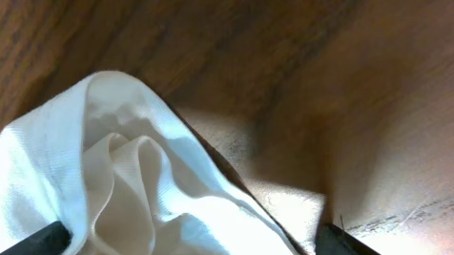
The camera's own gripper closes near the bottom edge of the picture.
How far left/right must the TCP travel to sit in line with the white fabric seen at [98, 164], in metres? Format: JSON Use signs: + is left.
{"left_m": 0.025}
